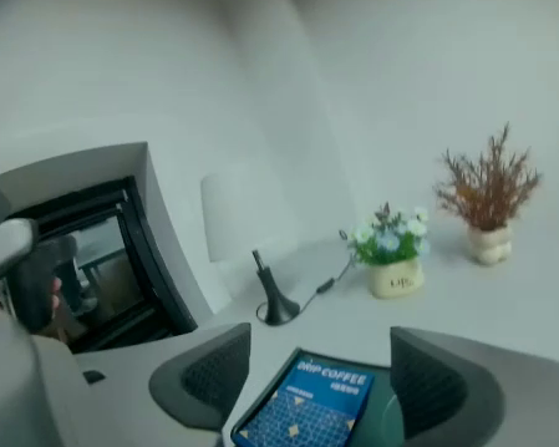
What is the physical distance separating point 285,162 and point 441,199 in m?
0.771

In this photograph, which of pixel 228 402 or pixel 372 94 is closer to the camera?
pixel 228 402

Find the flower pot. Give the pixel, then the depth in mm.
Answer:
(395, 280), 318 mm

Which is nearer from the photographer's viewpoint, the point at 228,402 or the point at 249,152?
the point at 228,402

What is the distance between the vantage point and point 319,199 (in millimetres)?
916

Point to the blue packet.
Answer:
(304, 418)

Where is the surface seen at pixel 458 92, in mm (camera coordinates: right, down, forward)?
(774, -636, 517)

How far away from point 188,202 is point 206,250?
0.175 metres

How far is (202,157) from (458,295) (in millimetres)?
882

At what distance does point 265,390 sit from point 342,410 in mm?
92

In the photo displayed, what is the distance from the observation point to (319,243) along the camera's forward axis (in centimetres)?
97.4

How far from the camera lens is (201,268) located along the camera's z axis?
61.8cm

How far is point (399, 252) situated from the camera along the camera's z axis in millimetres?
304

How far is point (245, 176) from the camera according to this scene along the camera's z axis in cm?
37.4

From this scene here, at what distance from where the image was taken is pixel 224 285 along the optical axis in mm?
664

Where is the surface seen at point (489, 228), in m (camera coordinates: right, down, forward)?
(0.431, 0.002, 0.239)

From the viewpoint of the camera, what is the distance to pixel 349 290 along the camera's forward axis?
43.5 cm

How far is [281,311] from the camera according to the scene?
1.405 ft

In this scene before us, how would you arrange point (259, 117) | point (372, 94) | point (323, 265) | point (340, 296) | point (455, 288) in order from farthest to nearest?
point (259, 117)
point (372, 94)
point (323, 265)
point (340, 296)
point (455, 288)
